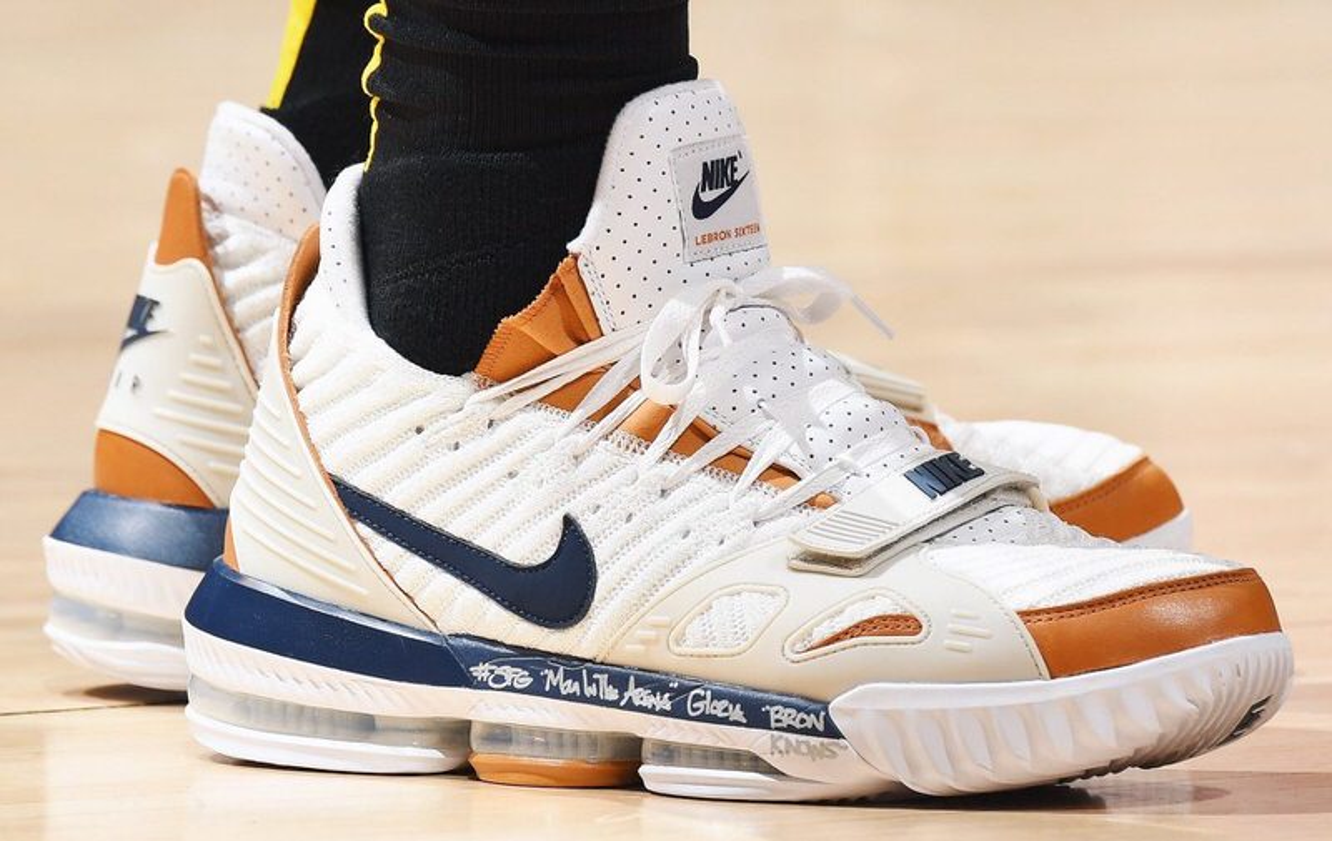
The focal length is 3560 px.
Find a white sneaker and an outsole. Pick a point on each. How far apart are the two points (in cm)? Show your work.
White sneaker: at (676, 540), depth ~ 108.4 cm
Outsole: at (851, 766), depth ~ 104.3 cm
Gap in the image plane ~ 8.3 cm
Depth gap = 108.4 - 104.3 = 4.1 cm
Total distance = sqrt(gap in the image plane**2 + depth gap**2) = sqrt(8.3**2 + 4.1**2) = 9.3 cm
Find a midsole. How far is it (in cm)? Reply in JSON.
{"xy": [726, 715], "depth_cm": 106.2}
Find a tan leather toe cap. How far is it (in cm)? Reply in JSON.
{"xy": [1153, 620], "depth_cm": 102.3}
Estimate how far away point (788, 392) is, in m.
1.10
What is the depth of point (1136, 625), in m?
1.02
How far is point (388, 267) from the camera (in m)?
1.13
